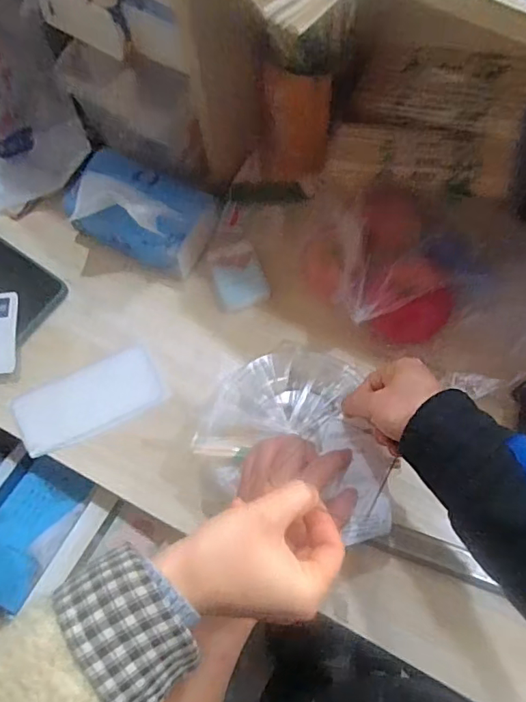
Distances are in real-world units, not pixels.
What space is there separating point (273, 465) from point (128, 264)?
13.44 inches

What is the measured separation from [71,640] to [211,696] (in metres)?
0.17

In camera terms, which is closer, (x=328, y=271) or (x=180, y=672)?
(x=180, y=672)

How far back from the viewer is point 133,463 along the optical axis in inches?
22.48

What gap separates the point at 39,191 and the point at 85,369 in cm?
23.4

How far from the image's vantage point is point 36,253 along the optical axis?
0.68 meters

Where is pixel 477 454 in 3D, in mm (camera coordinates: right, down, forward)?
(147, 72, 341)

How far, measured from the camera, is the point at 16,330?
0.63m

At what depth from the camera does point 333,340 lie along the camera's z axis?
1.968 ft

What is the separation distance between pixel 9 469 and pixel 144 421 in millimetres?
203

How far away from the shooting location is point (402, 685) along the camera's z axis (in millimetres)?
464

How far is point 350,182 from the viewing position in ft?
1.85

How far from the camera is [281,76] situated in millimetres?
615

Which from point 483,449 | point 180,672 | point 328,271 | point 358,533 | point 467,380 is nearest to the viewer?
point 180,672

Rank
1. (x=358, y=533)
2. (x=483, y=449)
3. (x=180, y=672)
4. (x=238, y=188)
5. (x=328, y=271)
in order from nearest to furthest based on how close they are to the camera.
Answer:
(x=180, y=672) → (x=483, y=449) → (x=358, y=533) → (x=328, y=271) → (x=238, y=188)

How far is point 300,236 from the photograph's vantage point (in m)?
0.61

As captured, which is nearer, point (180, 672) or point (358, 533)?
point (180, 672)

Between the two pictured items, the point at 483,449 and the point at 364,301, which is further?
the point at 364,301

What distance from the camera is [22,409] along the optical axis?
23.18 inches

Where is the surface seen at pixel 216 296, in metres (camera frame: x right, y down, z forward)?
(-0.051, -0.057, 0.638)

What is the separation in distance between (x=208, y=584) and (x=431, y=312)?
1.265ft

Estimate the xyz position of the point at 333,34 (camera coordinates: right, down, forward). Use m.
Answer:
(0.074, -0.306, 0.582)

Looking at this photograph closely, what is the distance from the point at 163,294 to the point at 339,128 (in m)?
0.27
